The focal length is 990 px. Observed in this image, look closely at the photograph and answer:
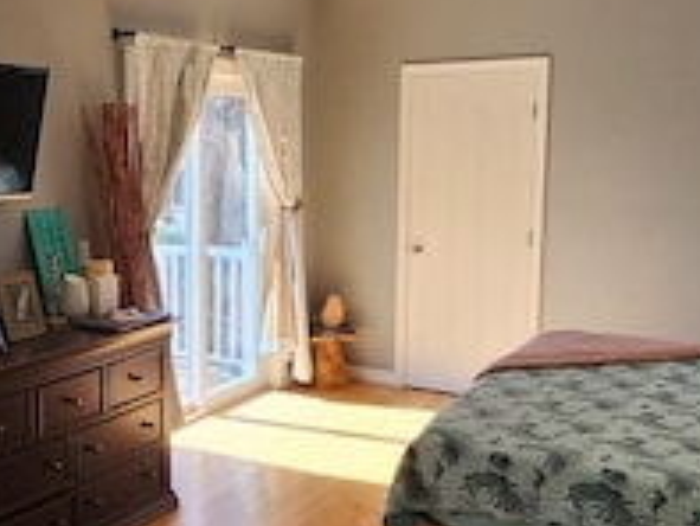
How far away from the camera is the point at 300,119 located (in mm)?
5477

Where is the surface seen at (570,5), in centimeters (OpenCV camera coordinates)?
(104, -127, 511)

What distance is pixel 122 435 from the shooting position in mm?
3473

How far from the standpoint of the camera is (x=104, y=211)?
3971 millimetres

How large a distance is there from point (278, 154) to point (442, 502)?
2.86 metres

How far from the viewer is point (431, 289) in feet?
18.5

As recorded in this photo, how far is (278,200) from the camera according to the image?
5.31 m

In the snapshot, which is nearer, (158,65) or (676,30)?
(158,65)

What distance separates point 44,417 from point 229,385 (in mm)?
2148

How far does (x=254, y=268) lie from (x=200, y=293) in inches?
21.2

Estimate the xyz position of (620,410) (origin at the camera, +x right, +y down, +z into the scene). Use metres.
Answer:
(0.76, 0.43, 3.04)

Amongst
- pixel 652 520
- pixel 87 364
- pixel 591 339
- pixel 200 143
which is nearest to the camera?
pixel 652 520

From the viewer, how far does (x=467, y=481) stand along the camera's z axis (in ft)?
8.77

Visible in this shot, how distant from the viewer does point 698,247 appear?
16.6ft

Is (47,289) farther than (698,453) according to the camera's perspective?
Yes

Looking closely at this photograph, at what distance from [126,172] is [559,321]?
8.21ft

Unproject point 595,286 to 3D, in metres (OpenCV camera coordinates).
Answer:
(1.19, 0.12, 5.28)

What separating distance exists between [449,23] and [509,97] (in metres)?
0.51

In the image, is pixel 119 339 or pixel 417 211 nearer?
pixel 119 339

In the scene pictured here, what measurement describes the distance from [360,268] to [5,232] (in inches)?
104

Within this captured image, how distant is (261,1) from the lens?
16.5 feet

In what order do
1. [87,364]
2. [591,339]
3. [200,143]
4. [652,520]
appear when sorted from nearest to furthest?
[652,520] → [87,364] → [591,339] → [200,143]

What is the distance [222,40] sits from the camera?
472 centimetres
